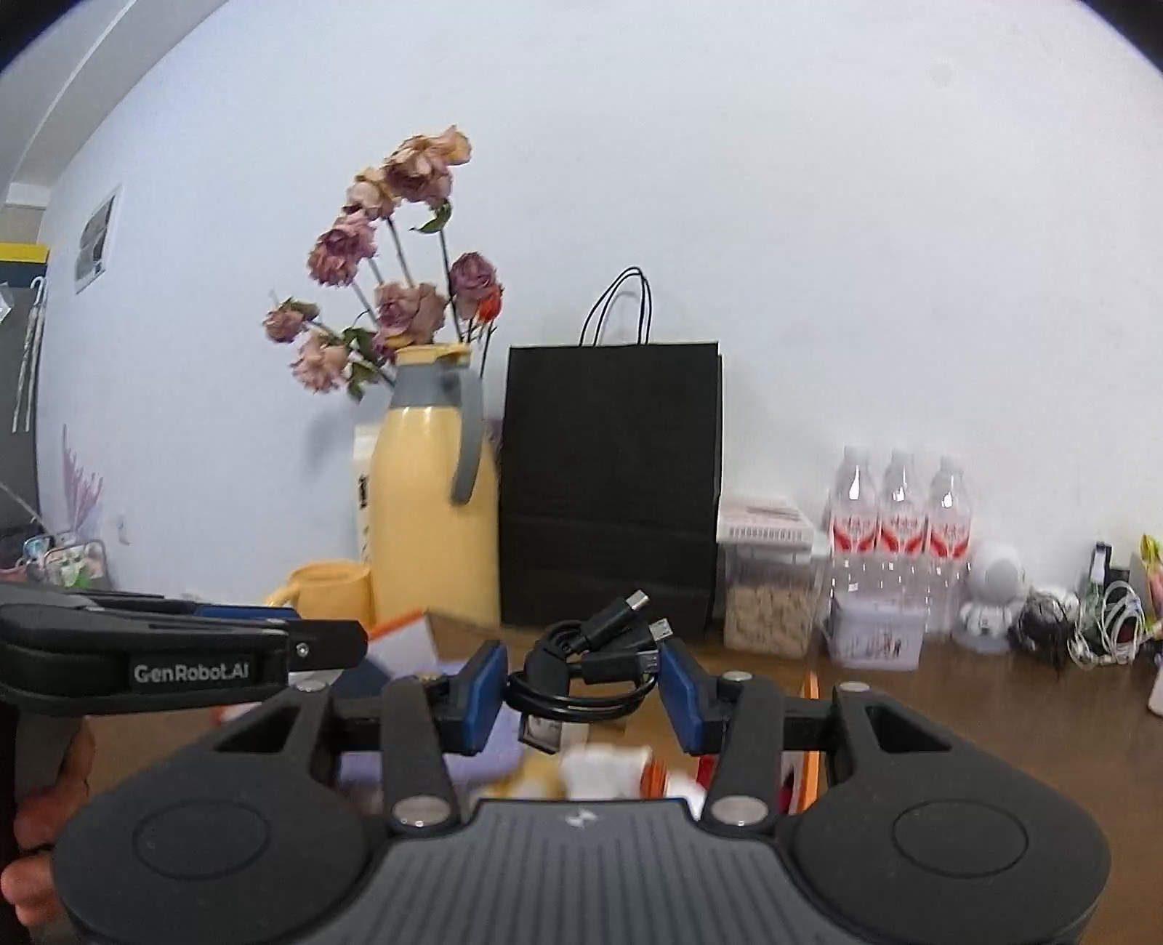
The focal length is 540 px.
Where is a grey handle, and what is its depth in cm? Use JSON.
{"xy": [466, 385], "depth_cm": 46.7}
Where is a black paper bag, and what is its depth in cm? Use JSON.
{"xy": [611, 437], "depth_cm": 59.1}
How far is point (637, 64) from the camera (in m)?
0.586
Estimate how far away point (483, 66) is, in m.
0.652
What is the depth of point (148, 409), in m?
1.040
